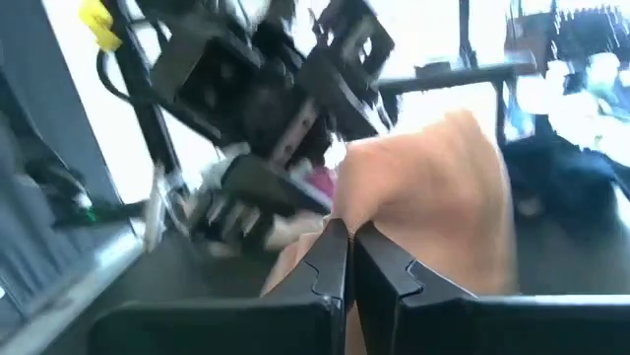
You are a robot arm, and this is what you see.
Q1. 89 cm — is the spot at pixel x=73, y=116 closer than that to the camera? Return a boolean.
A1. false

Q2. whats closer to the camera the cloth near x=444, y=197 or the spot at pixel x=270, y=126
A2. the cloth near x=444, y=197

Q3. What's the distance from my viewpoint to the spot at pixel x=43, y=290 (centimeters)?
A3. 185 cm

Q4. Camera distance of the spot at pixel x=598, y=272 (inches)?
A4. 12 in

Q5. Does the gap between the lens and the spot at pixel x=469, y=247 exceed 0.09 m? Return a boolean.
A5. true

